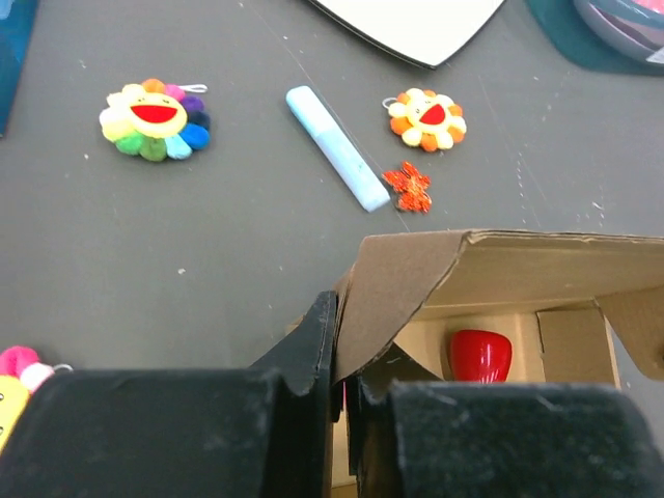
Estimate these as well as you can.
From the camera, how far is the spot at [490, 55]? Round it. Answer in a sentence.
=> Seen from the camera, the spot at [490, 55] lies at a depth of 0.44 meters.
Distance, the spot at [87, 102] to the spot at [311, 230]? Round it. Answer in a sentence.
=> Taking depth into account, the spot at [87, 102] and the spot at [311, 230] are 0.19 meters apart.
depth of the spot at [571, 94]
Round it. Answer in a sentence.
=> Looking through the camera, the spot at [571, 94] is about 0.45 meters away.
